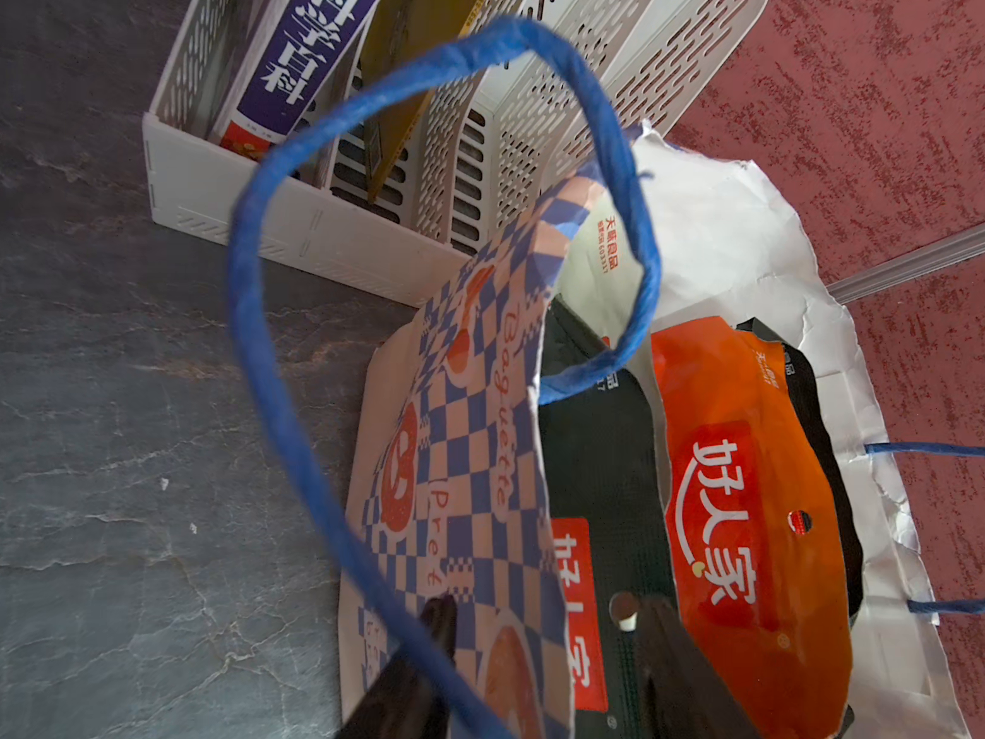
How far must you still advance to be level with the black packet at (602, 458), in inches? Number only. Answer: 1.6
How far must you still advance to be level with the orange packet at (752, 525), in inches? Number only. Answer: 2.9
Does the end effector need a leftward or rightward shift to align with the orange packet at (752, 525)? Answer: right
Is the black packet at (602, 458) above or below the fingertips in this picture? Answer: above
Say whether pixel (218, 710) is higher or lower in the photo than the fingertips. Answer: lower
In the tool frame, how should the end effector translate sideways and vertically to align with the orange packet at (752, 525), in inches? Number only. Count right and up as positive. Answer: (3.5, -1.9)
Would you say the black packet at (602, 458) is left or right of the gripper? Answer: right
